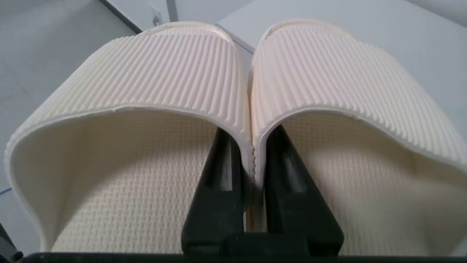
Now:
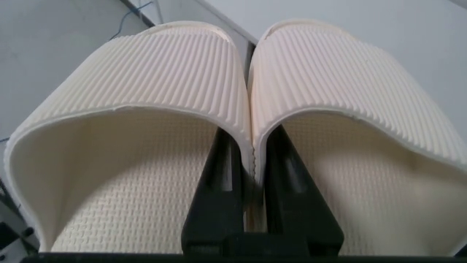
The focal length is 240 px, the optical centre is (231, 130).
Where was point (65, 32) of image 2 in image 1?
[76, 67]
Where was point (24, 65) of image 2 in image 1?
[35, 104]
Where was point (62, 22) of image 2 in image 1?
[72, 56]
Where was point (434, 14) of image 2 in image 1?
out of view
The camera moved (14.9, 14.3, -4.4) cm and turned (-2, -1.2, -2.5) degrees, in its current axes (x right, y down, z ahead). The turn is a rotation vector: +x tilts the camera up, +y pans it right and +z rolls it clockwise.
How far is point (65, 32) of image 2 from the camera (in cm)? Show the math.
In image 1: (76, 67)
Lens distortion: small
Without the rotation = (76, 67) rotated by (2, 1.2, 2.5) degrees = (85, 52)
Parallax in x = 85 - 65 = 20 px
Pixels from centre = 85 - 231 = -146 px
Depth = (focal length * move right - pixels from centre * move ahead) / parallax = (240 * 14.9 - (-146) * (-4.4)) / 20 = (3576 - 642.4) / 20 = 2933.6 / 20 = 146.7 cm
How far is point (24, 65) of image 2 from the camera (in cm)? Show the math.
In image 1: (35, 104)
Lens distortion: small
Without the rotation = (35, 104) rotated by (2, 1.2, 2.5) degrees = (44, 88)
Parallax in y = 88 - 65 = 23 px
Pixels from centre = 88 - 130 = -42 px
Depth = (focal length * move down - pixels from centre * move ahead) / parallax = (240 * 14.3 - (-42) * (-4.4)) / 23 = (3432 - 184.8) / 23 = 3247.2 / 23 = 141.2 cm
